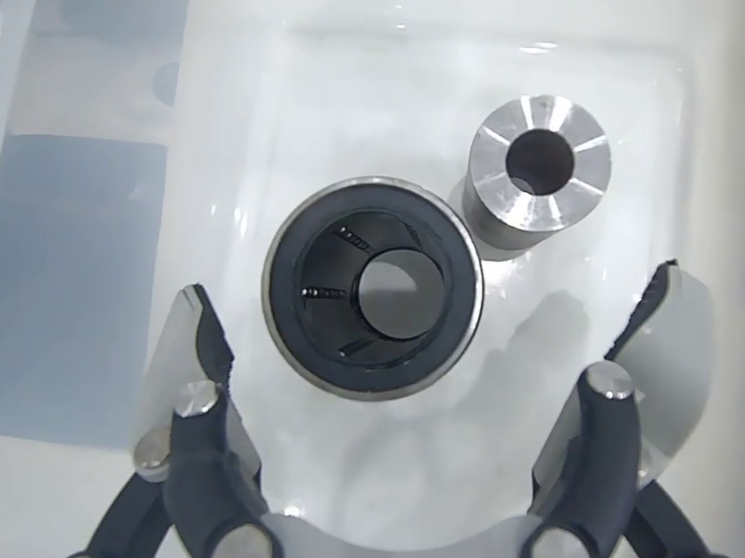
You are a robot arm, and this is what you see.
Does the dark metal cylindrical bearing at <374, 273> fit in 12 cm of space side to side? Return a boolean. True
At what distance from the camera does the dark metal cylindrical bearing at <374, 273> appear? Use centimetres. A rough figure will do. I'd say 17 cm.
